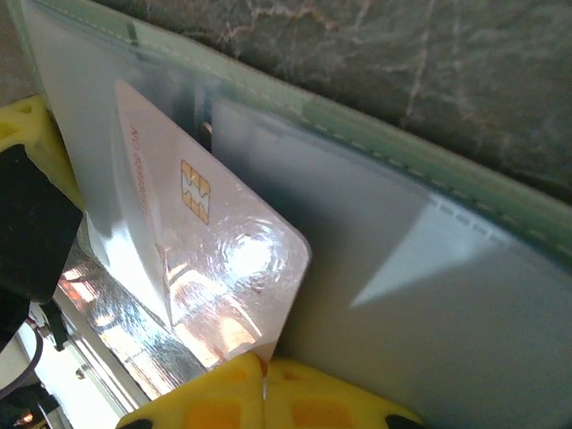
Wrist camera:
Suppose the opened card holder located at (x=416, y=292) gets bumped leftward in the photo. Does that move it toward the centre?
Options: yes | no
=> yes
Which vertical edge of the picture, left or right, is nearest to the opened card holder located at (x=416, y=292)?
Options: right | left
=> right
